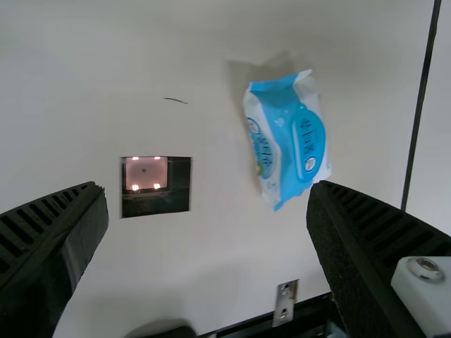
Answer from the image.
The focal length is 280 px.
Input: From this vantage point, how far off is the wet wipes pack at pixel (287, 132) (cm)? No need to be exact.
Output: around 27 cm
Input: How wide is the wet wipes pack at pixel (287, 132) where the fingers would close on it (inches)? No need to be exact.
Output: around 3 in
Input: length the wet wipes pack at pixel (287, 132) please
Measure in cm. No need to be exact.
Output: around 12 cm
